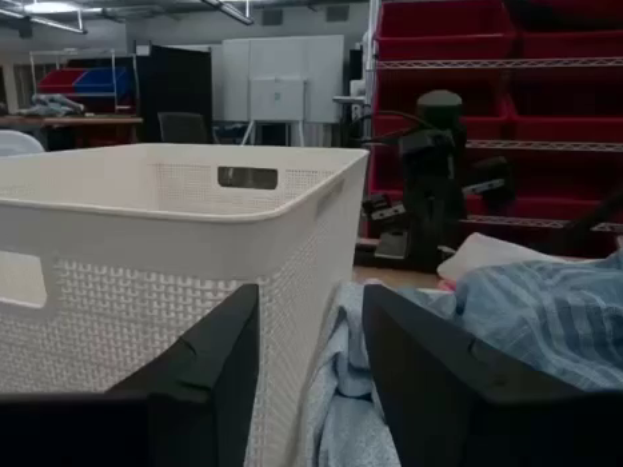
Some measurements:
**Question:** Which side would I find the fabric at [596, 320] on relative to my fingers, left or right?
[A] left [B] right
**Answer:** B

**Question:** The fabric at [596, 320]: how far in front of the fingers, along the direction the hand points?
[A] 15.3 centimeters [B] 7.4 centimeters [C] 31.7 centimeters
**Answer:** A

